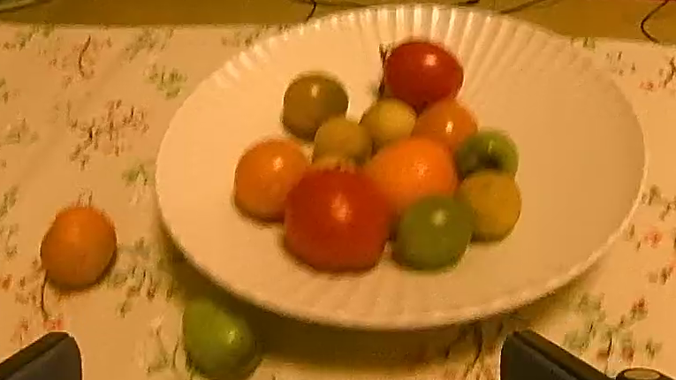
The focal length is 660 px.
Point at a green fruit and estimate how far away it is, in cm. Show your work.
Position in the image: (436, 228)
Edge pixels: (396, 233), (472, 233)
Size in the image = 472 − 396 = 76 px
Real size ≈ 2.8 cm
Depth = focal length × real size / size in the image = 660 × 2.8 / 76 = 24.3 cm
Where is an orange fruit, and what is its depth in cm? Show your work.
Position in the image: (77, 248)
Edge pixels: (48, 229), (108, 265)
Size in the image = √((108 − 48)² + (265 − 229)²) = 70 px
Real size ≈ 3.2 cm
Depth = focal length × real size / size in the image = 660 × 3.2 / 70 = 30.2 cm
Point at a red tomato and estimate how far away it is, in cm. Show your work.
Position in the image: (338, 212)
Edge pixels: (284, 220), (392, 220)
Size in the image = 392 − 284 = 108 px
Real size ≈ 3.9 cm
Depth = focal length × real size / size in the image = 660 × 3.9 / 108 = 23.8 cm
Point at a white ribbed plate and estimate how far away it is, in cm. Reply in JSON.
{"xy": [528, 85], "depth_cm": 30.4}
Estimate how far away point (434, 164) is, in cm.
25.3
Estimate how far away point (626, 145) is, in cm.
24.6
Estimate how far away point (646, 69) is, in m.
0.337
